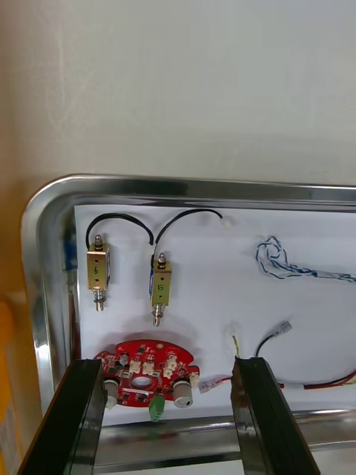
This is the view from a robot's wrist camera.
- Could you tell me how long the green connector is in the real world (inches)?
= 0.9
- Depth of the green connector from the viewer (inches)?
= 9.9
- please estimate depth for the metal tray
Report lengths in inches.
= 7.7
